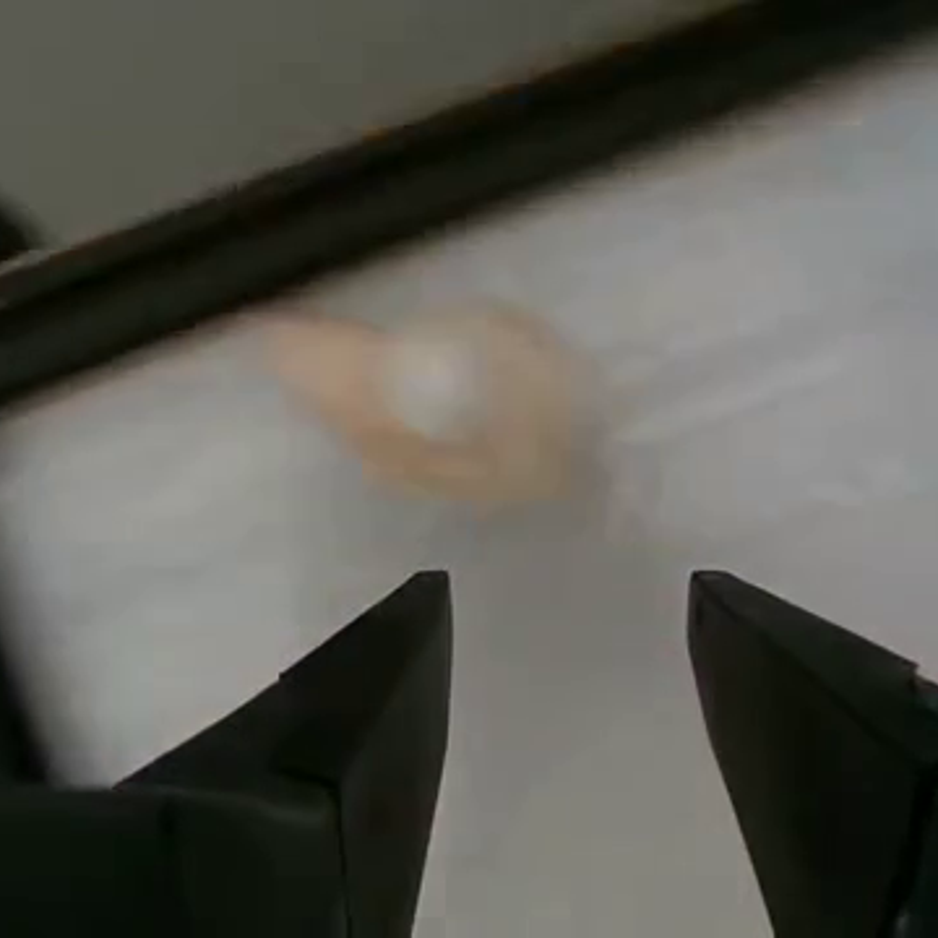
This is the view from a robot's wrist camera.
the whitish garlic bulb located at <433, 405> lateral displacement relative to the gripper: 2.3 centimeters left
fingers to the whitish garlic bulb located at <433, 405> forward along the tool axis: 8.0 centimeters
